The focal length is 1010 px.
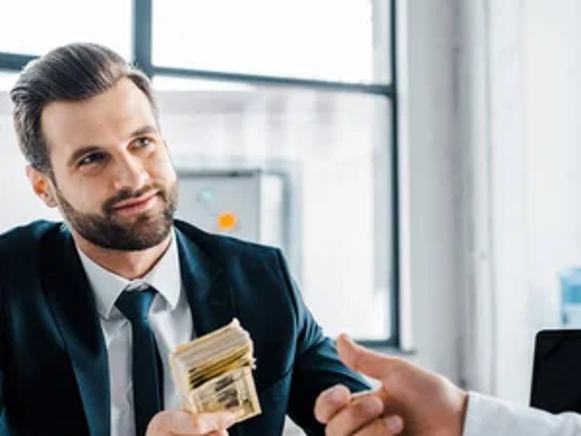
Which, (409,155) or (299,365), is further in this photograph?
(409,155)

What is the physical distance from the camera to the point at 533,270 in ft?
14.4

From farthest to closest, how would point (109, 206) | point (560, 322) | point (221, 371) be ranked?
point (560, 322) → point (109, 206) → point (221, 371)

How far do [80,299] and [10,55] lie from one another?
105 inches

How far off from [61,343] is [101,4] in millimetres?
3030

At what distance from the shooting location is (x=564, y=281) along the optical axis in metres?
4.28

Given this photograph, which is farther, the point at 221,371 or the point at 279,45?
the point at 279,45

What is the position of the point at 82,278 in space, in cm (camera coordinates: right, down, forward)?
(-36, 10, 173)

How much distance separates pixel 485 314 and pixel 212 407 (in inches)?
134

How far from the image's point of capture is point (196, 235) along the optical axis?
196cm

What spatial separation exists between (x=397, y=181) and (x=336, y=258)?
19.1 inches

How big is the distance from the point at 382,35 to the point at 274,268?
128 inches

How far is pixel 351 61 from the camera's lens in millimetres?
4880

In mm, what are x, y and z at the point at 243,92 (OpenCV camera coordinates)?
(-217, -572, 4631)

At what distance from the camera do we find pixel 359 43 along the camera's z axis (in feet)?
16.2

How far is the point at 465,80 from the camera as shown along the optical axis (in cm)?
481

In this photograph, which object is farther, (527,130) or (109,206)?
(527,130)

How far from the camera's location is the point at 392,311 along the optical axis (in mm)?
4754

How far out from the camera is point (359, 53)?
16.1ft

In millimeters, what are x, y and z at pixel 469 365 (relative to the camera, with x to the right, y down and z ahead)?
(815, 671, 4640)

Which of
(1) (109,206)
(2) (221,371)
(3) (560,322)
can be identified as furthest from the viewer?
(3) (560,322)

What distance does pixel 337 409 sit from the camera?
115cm

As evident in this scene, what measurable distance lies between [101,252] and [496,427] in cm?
97
